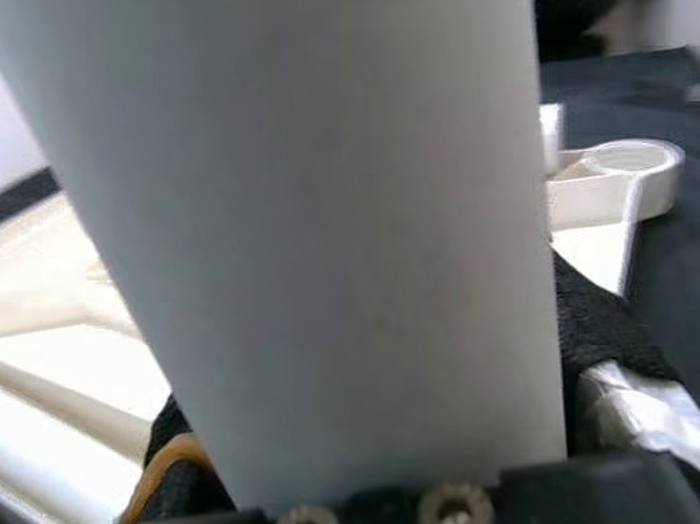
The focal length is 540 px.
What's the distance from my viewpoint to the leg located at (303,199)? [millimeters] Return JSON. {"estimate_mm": 48}
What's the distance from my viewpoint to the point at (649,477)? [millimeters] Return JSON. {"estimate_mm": 63}
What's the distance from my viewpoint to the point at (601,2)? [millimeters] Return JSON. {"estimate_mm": 846}
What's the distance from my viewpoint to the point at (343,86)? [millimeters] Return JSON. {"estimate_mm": 44}
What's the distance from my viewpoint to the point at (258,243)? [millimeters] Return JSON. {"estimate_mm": 50}
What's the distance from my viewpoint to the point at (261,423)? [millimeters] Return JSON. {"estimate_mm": 63}
